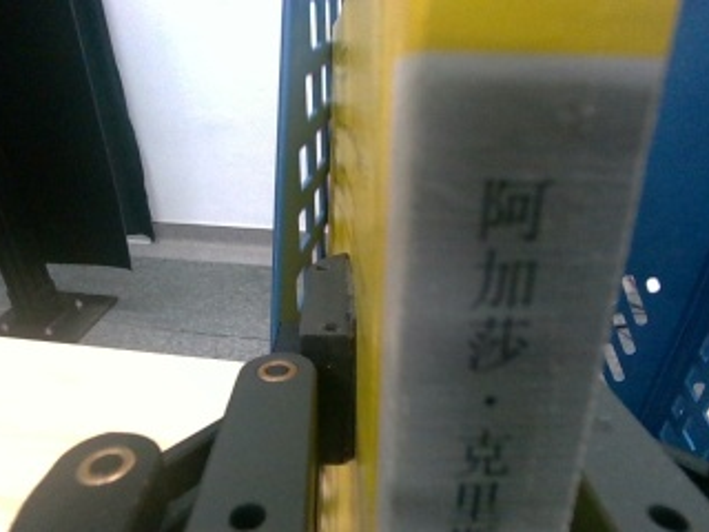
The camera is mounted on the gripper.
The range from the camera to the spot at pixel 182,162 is 1.8 m.
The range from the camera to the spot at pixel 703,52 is 0.2 m.
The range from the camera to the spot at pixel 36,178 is 1.3 m.
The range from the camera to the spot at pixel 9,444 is 0.3 m.
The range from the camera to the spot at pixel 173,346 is 1.4 m.
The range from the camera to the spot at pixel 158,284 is 1.7 m.
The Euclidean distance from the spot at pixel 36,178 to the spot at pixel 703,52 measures 1.5 m.
